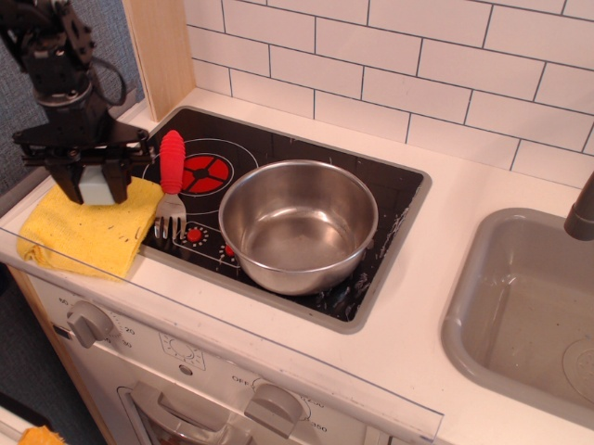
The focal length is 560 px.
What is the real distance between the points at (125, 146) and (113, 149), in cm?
1.2
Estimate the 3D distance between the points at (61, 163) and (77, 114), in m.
0.053
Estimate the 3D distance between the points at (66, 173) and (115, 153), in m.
0.044
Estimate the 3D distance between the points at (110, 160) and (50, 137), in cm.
4.8
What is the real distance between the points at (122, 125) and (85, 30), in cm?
7.6
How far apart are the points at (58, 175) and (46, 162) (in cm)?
1.4
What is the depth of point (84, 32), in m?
0.388
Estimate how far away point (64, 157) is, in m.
0.443
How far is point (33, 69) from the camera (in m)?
0.373
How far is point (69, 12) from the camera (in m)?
0.357
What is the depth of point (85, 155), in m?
0.444
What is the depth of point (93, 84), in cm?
42.2
